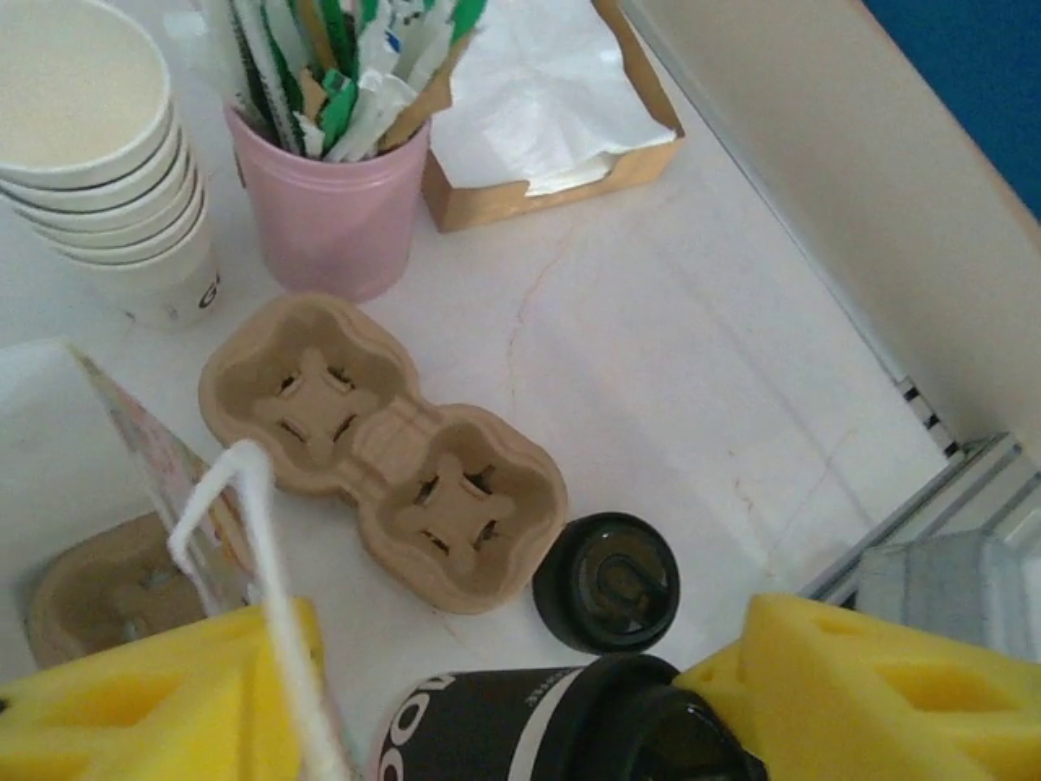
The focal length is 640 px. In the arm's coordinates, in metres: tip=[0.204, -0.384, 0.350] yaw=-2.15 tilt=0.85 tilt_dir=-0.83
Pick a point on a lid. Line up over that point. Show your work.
Lid: at (605, 584)
Spot straight below the gripper: (386, 633)
Gap right in the picture ≈ 0.127 m
Gap up in the picture ≈ 0.027 m
Picture right, in the arm's axes = (cos(yaw), sin(yaw)) = (cos(-2.15), sin(-2.15)) = (-0.547, -0.837)
Picture up, in the arm's axes = (-sin(yaw), cos(yaw)) = (0.837, -0.547)
Move = gap right × picture right + gap up × picture up = 0.127 × (-0.547, -0.837) + 0.027 × (0.837, -0.547) = (-0.047, -0.121) m
New position = tip + move = (0.204, -0.384) + (-0.047, -0.121) = (0.157, -0.505) m
Length of the move = √((-0.047)² + (-0.121)²) = 0.130 m
Lined up before moving (within 0.02 m)? 0.130 ≥ 0.02, so no
